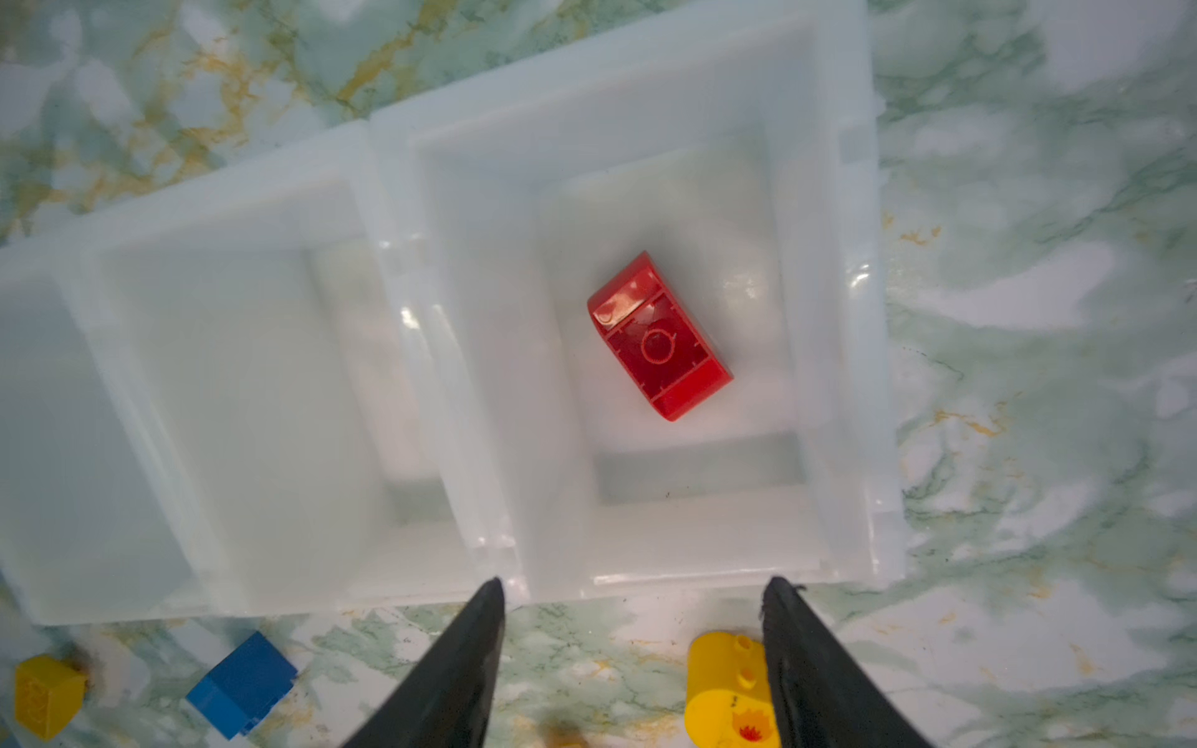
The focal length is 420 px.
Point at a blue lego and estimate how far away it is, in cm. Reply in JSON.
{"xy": [247, 684], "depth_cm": 26.8}
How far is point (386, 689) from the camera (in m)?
0.278
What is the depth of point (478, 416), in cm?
12.3
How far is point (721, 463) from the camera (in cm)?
19.6
